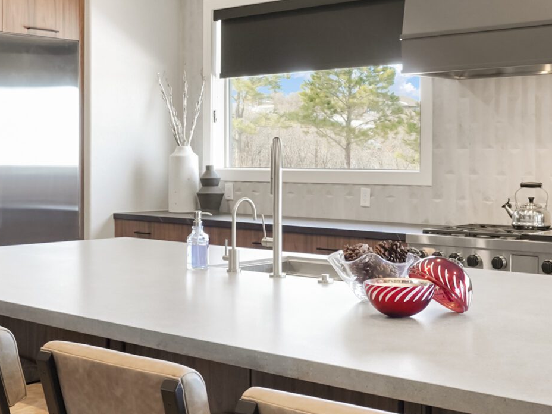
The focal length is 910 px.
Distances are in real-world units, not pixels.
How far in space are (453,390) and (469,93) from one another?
349 centimetres

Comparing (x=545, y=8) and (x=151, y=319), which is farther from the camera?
(x=545, y=8)

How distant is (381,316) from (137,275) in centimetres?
90

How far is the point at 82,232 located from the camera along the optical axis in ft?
18.8

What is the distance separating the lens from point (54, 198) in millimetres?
5485

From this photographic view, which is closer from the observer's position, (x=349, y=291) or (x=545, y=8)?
(x=349, y=291)

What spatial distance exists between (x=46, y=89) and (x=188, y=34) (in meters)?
1.17

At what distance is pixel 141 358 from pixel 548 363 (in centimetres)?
68

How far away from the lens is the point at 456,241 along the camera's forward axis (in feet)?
13.5

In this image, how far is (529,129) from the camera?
178 inches

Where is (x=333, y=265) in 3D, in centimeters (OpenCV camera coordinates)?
(17, 17, 265)

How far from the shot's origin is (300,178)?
18.3ft

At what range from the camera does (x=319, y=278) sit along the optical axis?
106 inches

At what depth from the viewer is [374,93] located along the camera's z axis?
532cm

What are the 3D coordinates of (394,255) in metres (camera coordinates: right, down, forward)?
(0.30, 0.12, 2.34)

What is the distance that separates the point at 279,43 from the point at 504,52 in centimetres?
195

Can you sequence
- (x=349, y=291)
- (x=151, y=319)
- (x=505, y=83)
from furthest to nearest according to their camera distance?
1. (x=505, y=83)
2. (x=349, y=291)
3. (x=151, y=319)

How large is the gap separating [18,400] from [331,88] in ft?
13.0

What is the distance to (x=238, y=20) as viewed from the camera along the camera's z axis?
19.3 ft

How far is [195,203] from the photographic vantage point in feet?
19.2

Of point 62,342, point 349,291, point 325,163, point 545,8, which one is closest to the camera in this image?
point 62,342

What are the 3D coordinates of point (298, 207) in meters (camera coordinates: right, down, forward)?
(0.14, 0.00, 5.62)

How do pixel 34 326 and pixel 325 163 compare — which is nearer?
pixel 34 326
